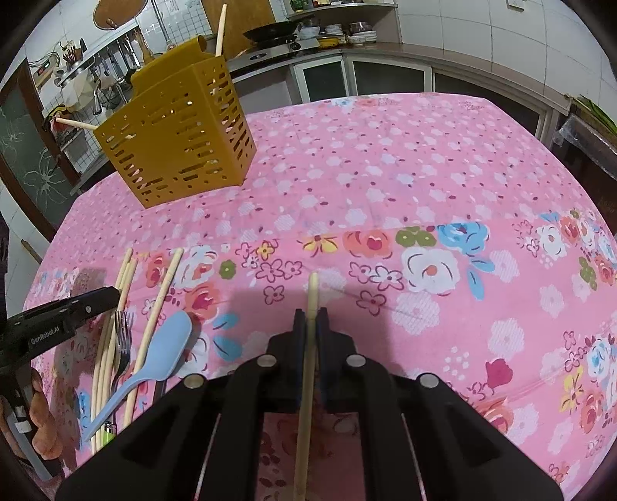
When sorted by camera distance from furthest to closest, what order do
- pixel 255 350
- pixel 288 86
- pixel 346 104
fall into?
pixel 288 86 → pixel 346 104 → pixel 255 350

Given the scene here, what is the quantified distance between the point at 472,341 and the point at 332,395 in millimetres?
87

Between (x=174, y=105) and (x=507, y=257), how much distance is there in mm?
285

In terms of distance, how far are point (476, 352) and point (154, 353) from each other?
0.630ft

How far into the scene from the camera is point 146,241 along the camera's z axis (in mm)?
203

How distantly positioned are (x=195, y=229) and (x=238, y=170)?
0.240ft

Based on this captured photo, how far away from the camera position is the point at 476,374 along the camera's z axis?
0.289 ft

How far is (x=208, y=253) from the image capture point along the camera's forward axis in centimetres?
17.2

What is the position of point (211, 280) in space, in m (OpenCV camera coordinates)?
(-0.069, 0.019, 0.157)

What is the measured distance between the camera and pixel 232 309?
0.141 m

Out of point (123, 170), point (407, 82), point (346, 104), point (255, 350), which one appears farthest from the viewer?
point (407, 82)

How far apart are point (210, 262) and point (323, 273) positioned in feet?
0.281

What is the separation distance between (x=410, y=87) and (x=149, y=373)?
118.2 centimetres

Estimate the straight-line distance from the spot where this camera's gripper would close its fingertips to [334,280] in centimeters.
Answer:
2.6

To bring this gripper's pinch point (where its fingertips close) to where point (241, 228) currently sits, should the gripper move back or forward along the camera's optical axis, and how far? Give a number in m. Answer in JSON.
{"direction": "forward", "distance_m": 0.051}

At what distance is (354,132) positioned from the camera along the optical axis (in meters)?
0.244

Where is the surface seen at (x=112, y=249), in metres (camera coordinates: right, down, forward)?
(-0.240, -0.005, 0.216)

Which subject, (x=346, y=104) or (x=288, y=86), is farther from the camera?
(x=288, y=86)

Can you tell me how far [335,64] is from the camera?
96.1 centimetres

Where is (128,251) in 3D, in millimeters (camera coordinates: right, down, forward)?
(-194, -3, 202)

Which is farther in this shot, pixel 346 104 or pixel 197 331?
pixel 346 104

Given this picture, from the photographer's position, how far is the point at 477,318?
0.344 ft

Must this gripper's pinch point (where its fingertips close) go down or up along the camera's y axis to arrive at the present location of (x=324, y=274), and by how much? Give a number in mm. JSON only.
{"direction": "up", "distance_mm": 24}

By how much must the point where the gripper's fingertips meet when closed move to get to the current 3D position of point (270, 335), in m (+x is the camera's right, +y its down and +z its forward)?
(-0.023, 0.009, -0.003)

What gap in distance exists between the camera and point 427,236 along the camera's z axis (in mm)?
143

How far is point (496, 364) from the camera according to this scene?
8.7cm

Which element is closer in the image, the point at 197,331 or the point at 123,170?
the point at 197,331
